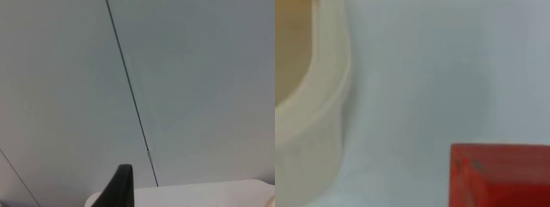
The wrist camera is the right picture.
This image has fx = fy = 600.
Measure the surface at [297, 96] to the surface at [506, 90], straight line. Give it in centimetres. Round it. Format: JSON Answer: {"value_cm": 22}
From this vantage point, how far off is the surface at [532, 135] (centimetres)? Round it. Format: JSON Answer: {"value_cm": 49}
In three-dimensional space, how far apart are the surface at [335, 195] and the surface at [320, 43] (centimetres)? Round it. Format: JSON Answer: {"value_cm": 14}
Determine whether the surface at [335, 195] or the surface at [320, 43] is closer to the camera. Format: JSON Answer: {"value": "surface at [320, 43]"}
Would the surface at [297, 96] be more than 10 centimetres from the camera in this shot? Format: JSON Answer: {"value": true}
